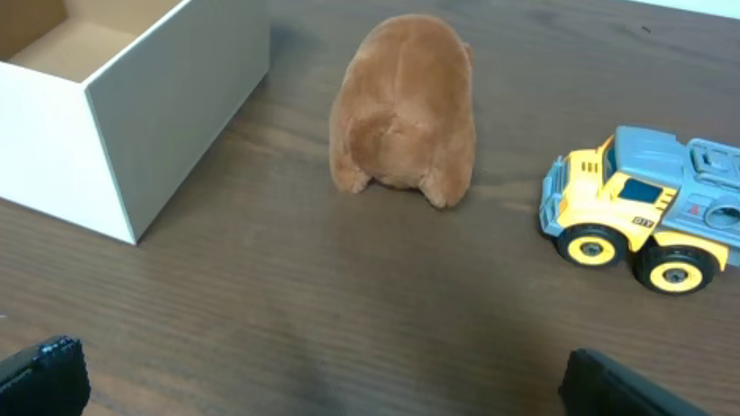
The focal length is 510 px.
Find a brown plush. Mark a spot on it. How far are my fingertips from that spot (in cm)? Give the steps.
Where the fingertips would meet: pixel (318, 384), depth ≈ 9.5 cm
Brown plush: pixel (406, 109), depth ≈ 26.6 cm
Ahead = object depth - fingertip depth = 26.6 - 9.5 = 17.1 cm
Right of the fingertips ≈ 4.6 cm
Down from the fingertips ≈ -8.1 cm
Distance = sqrt(ahead^2 + right^2 + down^2) = sqrt(17.1^2 + 4.6^2 + (-8.1)^2) = 19.5 cm
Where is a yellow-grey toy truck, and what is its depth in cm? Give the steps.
Location: (671, 206)
Edges: (650, 287), (684, 143)
Size in the image = sqrt((684 - 650)^2 + (287 - 143)^2) = 148 px
Physical size ≈ 7.6 cm
Depth = focal length * physical size / size in the image = 510 * 7.6 / 148 = 26.2 cm
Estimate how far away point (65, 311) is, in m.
0.24
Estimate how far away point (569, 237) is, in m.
0.27
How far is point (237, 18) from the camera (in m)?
0.31
